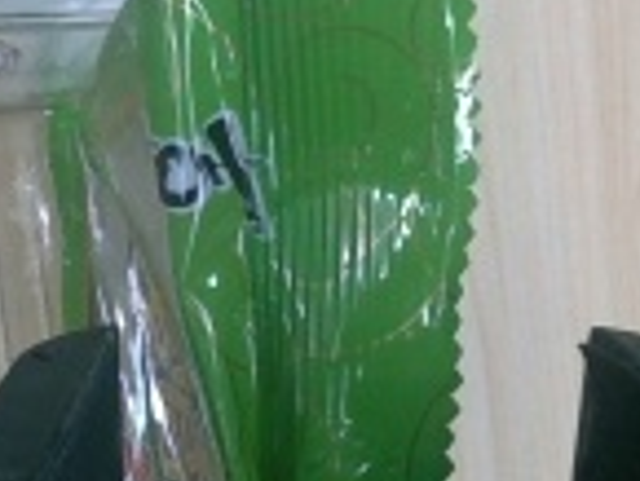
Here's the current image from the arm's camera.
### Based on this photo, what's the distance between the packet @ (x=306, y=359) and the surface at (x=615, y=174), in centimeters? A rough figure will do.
21 cm

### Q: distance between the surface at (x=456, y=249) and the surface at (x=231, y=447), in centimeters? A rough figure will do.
3 cm

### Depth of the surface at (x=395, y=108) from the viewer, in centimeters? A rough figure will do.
9 cm

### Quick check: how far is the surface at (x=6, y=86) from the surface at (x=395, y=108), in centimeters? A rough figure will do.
14 cm

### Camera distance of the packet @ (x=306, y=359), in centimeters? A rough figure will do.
9 cm

